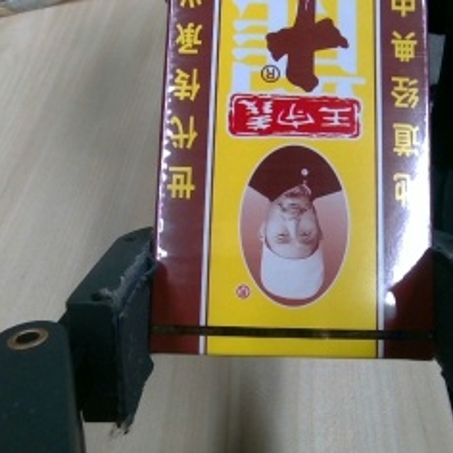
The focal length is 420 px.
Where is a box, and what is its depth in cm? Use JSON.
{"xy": [292, 206], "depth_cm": 8.8}
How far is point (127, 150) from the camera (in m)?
0.21
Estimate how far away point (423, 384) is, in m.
0.16
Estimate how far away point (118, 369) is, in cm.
6.9
